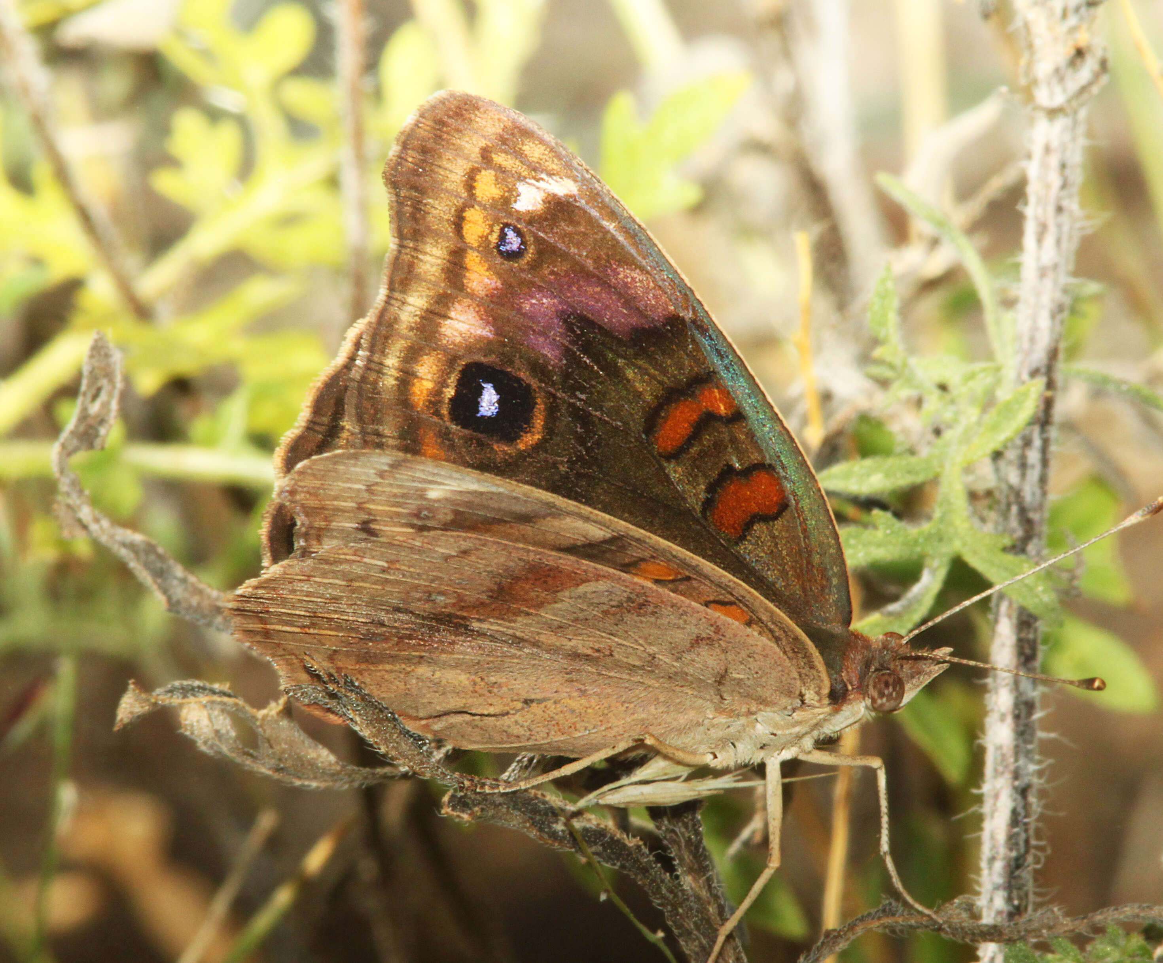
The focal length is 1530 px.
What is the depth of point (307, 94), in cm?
8.2
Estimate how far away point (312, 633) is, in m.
0.059
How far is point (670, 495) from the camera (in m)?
0.061
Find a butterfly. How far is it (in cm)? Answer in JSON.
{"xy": [561, 499], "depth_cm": 5.6}
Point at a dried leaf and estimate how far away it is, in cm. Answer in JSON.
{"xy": [262, 729], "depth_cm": 5.4}
